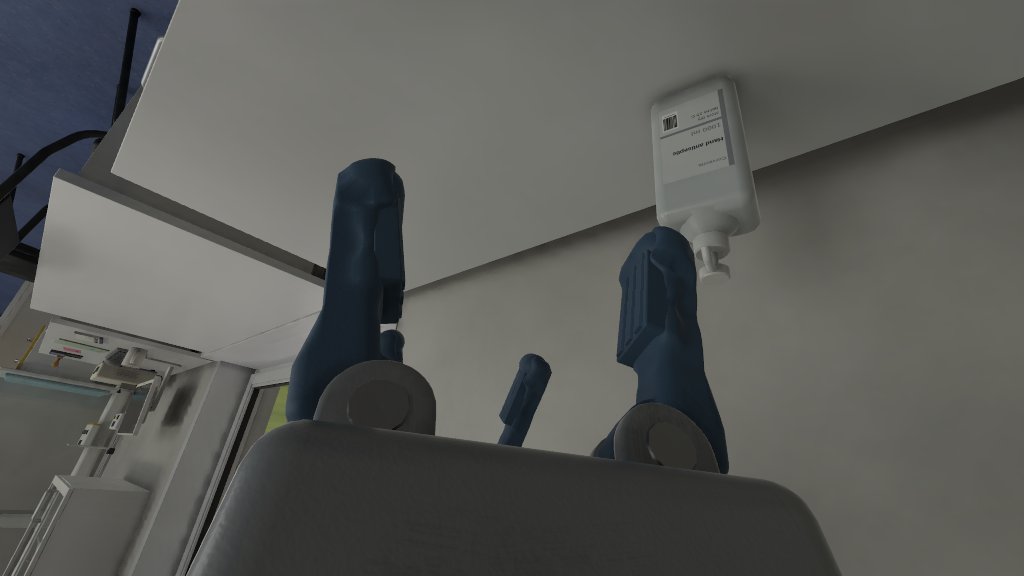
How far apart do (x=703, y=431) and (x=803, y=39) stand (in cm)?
53.1

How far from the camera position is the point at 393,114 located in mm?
583

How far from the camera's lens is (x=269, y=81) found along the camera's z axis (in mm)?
554

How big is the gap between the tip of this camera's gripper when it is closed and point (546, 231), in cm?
69.4

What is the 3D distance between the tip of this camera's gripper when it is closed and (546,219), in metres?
0.661

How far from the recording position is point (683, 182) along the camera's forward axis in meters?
0.439

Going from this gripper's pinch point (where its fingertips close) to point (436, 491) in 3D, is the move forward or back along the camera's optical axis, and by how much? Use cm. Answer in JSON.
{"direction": "back", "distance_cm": 7.8}

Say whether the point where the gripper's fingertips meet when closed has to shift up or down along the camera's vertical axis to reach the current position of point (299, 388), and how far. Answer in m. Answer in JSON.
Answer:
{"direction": "down", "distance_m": 0.034}

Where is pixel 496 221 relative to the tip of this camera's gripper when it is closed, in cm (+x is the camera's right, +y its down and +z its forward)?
(-3.2, -10.9, 67.2)

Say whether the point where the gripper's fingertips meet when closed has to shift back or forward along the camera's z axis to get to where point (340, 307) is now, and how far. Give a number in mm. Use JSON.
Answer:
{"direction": "back", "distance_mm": 44}

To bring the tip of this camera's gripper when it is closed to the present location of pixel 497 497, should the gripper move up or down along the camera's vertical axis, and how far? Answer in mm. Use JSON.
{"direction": "down", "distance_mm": 41}

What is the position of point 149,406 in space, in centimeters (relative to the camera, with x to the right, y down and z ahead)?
(-200.8, 65.6, 229.5)

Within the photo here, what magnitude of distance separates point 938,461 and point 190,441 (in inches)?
106.33

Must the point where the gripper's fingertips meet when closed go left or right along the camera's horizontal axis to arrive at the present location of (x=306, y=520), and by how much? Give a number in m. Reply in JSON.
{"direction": "left", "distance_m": 0.022}

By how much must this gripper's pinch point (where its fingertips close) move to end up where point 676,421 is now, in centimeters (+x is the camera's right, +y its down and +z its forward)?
(2.8, 4.3, -4.5)

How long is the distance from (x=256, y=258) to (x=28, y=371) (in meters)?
3.335

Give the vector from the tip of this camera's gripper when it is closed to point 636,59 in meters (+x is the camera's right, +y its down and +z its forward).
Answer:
(0.140, -0.243, 0.352)

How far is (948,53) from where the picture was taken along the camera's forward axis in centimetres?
43.2

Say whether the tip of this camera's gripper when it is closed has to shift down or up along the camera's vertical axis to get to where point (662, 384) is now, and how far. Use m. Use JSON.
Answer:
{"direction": "down", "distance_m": 0.038}

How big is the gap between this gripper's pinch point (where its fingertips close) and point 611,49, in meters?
0.439
